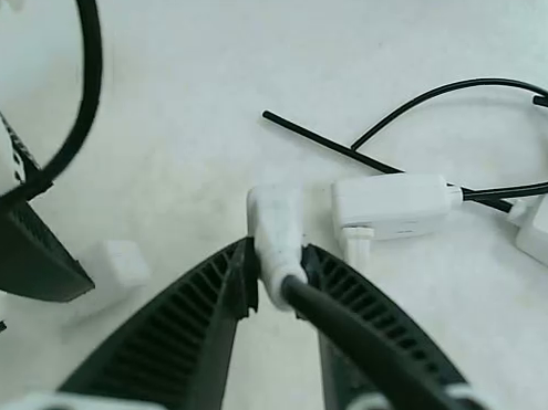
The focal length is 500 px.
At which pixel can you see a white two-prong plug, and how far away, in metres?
(270,228), 0.137 metres

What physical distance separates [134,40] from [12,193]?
8.49 inches

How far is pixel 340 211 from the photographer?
0.701ft

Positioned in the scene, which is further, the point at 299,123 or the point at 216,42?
the point at 216,42

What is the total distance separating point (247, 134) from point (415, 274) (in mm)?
115

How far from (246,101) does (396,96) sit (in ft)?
0.280

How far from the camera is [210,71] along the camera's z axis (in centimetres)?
30.1

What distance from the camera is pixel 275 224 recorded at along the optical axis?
13.7 centimetres

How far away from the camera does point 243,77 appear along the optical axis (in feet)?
0.970

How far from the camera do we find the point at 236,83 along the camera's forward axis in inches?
11.57

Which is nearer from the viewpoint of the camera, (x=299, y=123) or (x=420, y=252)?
(x=420, y=252)

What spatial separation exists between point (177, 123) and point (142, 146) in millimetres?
24

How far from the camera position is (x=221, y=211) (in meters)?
0.249

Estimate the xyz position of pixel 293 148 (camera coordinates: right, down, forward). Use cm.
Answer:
(1.1, -3.0, 26.6)

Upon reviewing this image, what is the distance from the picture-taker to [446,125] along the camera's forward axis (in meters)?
0.267

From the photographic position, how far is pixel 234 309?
0.122 m

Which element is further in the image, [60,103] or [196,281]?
[60,103]

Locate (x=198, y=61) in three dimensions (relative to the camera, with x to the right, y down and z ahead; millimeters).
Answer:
(-46, -88, 306)
